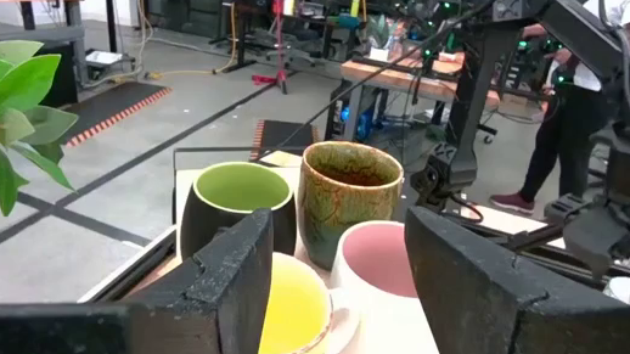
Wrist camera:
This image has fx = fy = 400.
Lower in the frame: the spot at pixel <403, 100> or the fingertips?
the fingertips

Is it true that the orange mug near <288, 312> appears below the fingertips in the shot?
yes

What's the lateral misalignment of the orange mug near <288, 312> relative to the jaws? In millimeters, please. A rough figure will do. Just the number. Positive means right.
-20

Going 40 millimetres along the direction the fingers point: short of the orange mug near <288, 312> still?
yes

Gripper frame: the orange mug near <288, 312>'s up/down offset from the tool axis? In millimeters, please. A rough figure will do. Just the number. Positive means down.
123

